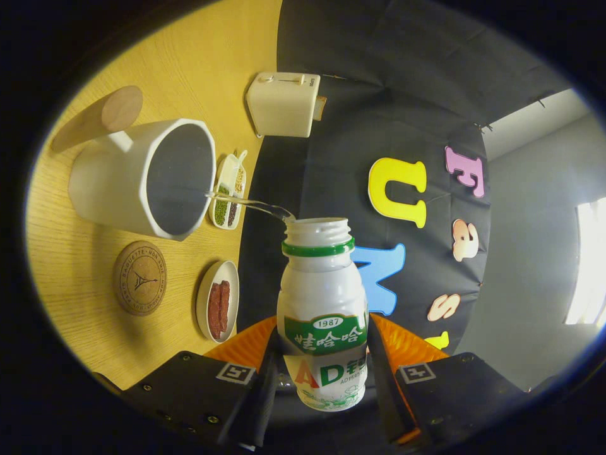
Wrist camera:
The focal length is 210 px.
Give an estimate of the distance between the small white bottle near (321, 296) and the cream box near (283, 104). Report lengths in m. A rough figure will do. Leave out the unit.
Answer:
0.57
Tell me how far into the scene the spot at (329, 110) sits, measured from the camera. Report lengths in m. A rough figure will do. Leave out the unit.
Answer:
0.88
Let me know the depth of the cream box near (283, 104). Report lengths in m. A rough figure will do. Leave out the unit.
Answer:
0.47
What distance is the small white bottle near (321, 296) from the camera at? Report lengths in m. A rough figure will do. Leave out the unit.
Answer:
0.10
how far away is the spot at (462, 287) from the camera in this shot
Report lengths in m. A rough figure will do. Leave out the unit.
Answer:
0.84
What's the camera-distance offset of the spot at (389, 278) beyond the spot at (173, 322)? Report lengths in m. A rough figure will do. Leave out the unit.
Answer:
0.60
